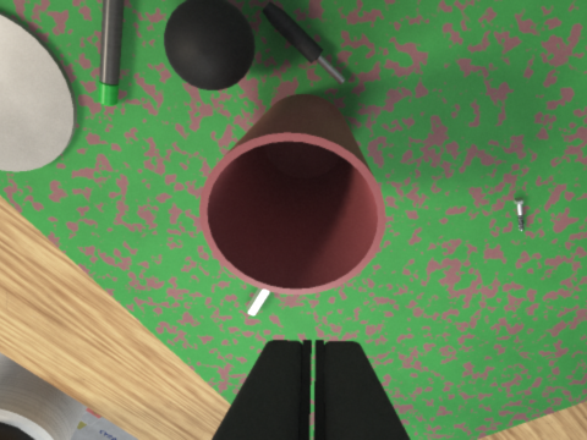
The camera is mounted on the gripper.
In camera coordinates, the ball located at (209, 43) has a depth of 0.193 meters.
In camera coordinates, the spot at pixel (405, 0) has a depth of 0.214 meters.
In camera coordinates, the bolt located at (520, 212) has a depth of 0.260 meters.
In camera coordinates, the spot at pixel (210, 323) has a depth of 0.323 meters.
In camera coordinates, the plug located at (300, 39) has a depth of 0.219 meters.
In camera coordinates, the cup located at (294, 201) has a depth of 0.241 meters.
